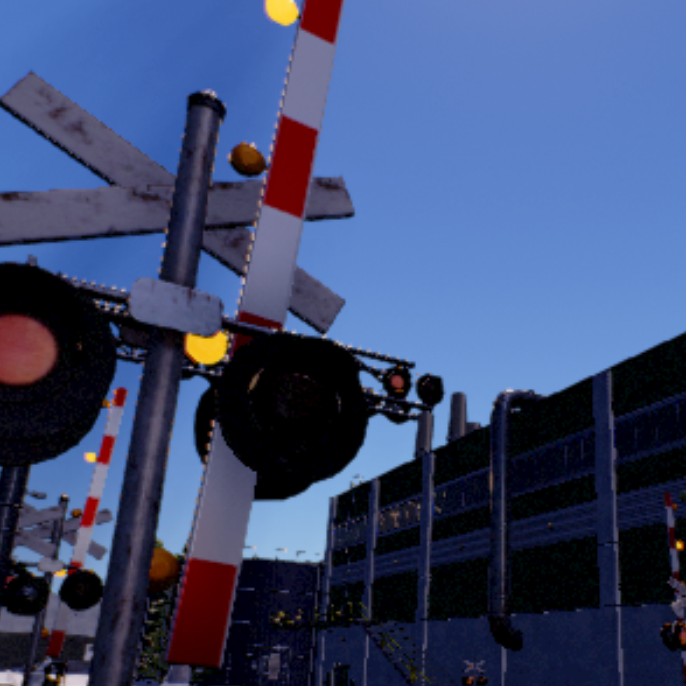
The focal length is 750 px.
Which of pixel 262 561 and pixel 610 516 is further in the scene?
pixel 262 561

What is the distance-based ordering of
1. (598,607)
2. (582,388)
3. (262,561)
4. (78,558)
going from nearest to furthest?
(78,558) < (598,607) < (582,388) < (262,561)

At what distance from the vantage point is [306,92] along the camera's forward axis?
4.65m

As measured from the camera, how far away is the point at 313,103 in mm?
4634

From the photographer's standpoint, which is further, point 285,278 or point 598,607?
point 598,607

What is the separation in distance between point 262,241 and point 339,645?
52.5 m

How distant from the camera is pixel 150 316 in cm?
364

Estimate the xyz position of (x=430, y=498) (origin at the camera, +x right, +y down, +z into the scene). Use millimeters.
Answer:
(5418, 9472, 43926)

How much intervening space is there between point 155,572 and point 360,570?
165 ft

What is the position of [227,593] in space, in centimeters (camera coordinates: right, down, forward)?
(-52, 117, 343)

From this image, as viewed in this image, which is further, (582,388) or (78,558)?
(582,388)

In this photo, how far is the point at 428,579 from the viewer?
1653 inches

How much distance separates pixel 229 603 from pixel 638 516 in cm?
2769

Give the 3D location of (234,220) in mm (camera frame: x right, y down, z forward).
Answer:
(-565, -647, 4293)

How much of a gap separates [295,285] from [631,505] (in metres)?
27.5

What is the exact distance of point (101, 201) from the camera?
13.3ft

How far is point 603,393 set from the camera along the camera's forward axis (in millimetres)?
31184

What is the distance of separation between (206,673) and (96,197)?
7274 centimetres

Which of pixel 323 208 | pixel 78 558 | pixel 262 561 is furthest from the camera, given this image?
pixel 262 561

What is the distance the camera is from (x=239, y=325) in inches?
150

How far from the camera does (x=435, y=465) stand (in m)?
44.6

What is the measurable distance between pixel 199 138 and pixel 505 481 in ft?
108

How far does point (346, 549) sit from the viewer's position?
177 ft
